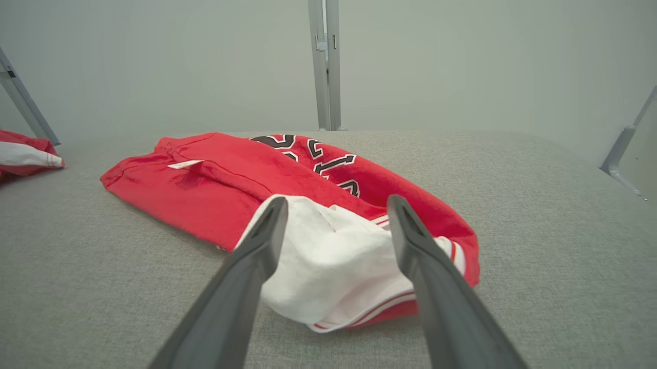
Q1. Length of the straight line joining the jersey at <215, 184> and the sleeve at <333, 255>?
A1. Estimated: 7.3 inches.

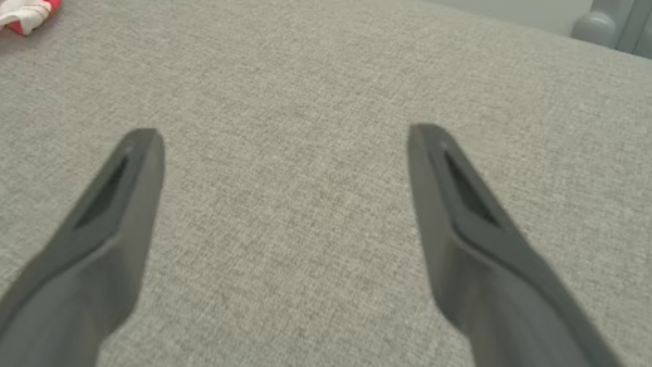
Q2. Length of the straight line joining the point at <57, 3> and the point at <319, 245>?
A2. Estimated: 7.9 inches.

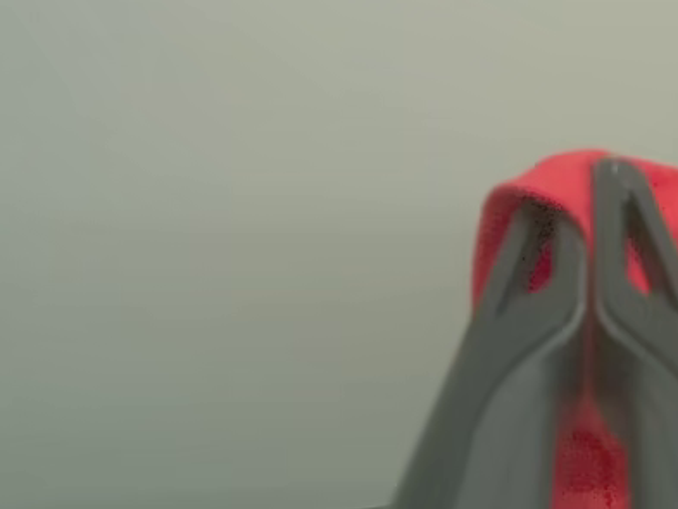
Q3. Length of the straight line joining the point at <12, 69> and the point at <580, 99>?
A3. Estimated: 11.6 inches.

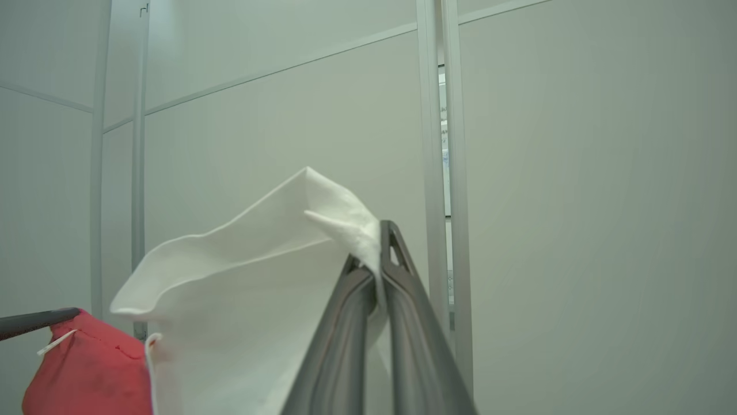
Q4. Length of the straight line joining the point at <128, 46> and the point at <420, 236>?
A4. Estimated: 35.8 inches.

